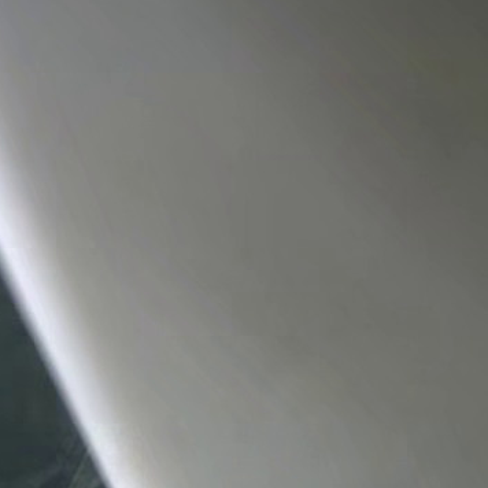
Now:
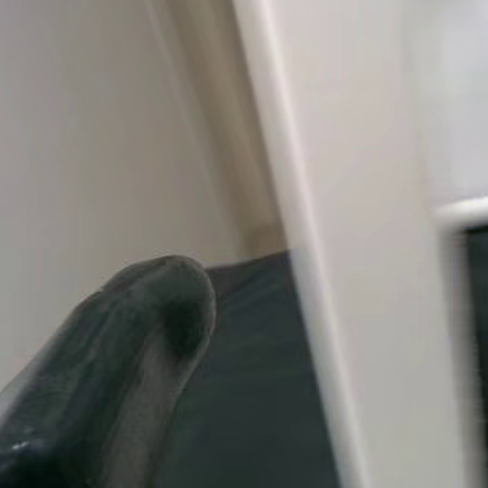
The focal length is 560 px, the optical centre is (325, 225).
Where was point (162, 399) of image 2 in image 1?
on the gripper
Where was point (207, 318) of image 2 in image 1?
on the gripper
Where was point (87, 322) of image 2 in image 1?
on the gripper
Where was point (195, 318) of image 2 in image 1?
on the gripper
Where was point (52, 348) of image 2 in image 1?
on the gripper
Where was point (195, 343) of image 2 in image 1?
on the gripper
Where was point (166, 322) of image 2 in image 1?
on the gripper
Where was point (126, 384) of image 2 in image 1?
on the gripper
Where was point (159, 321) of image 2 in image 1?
on the gripper
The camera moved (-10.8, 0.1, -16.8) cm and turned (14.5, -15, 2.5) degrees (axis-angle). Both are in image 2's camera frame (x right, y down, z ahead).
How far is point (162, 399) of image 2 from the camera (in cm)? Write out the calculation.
Match in image 1: it moves with the camera, so can't triangulate
Depth ≈ 7.7 cm
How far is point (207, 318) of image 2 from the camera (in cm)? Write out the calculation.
Match in image 1: it moves with the camera, so can't triangulate
Depth ≈ 9.9 cm
